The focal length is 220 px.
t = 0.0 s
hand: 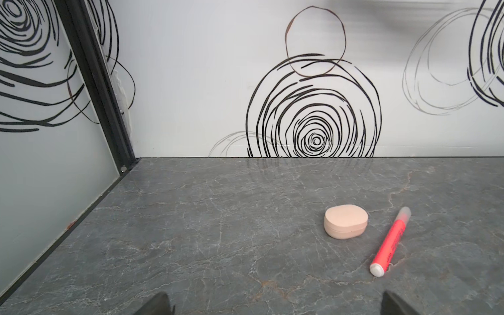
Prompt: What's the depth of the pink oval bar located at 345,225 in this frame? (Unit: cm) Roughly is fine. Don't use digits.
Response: Twenty-seven centimetres.

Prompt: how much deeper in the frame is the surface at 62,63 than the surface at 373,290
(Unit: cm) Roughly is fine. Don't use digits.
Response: Twenty centimetres.

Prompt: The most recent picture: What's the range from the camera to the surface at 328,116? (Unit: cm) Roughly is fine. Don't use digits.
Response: Fifty centimetres.

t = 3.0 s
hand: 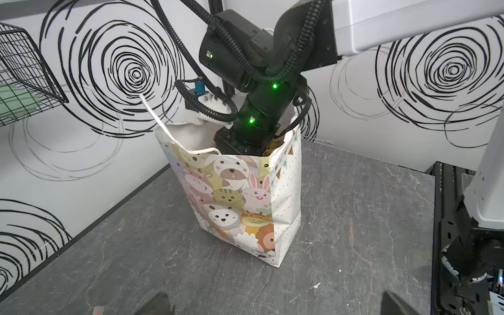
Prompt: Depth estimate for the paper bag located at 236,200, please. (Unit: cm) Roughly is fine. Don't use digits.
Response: Thirty-five centimetres.

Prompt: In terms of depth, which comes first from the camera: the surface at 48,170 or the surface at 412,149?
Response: The surface at 48,170.

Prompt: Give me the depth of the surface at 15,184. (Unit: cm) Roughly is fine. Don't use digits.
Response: Forty-nine centimetres.

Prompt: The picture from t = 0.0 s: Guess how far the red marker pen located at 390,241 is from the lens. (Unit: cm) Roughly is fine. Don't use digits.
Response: Twenty-six centimetres.

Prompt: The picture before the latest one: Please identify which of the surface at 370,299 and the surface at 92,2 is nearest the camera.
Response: The surface at 370,299.

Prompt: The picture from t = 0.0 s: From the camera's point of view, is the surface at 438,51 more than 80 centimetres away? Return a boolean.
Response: False

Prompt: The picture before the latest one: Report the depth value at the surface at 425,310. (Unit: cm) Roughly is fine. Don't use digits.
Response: Twenty centimetres.

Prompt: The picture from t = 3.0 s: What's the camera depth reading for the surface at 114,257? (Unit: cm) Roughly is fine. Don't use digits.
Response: Fifty centimetres.

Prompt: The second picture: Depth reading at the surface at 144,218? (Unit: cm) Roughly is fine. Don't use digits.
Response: Fifty-seven centimetres.

